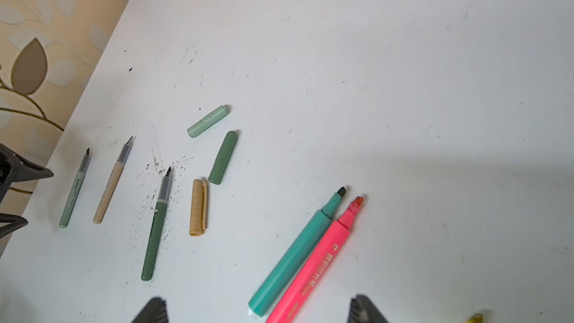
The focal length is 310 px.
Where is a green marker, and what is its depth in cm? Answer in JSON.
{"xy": [300, 249], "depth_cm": 25.7}
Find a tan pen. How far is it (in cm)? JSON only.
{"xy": [126, 148], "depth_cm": 46.7}
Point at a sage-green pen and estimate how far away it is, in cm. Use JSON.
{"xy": [86, 160], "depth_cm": 51.9}
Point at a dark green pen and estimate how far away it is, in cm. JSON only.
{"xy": [167, 179], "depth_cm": 38.7}
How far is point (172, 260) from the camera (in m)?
0.335
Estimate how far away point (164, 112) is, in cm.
46.0
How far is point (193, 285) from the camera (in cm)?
30.8
